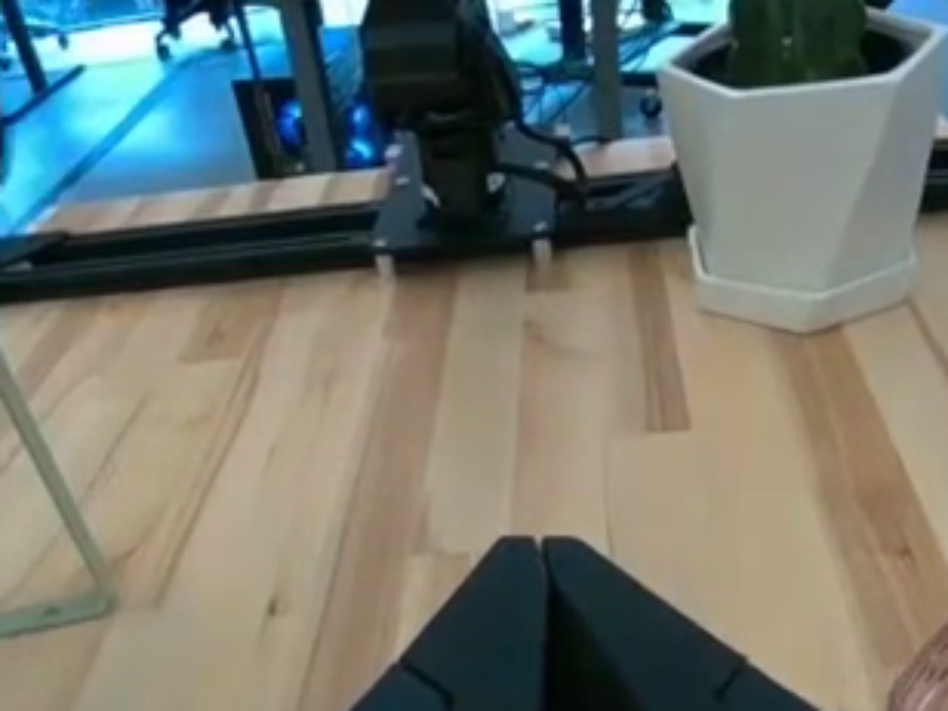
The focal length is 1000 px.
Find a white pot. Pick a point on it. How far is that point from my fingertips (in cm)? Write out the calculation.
Where the fingertips would meet: pixel (544, 591), depth ≈ 11.0 cm
White pot: pixel (798, 186), depth ≈ 52.0 cm
Ahead = object depth - fingertip depth = 52.0 - 11.0 = 41.0 cm
Right of the fingertips ≈ 17.1 cm
Down from the fingertips ≈ -14.0 cm
Total distance = √(ahead² + right² + down²) = √(41.0² + 17.1² + (-14.0)²) = 46.6 cm
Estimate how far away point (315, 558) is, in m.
0.476
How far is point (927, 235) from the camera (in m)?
0.640
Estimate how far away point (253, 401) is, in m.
0.603
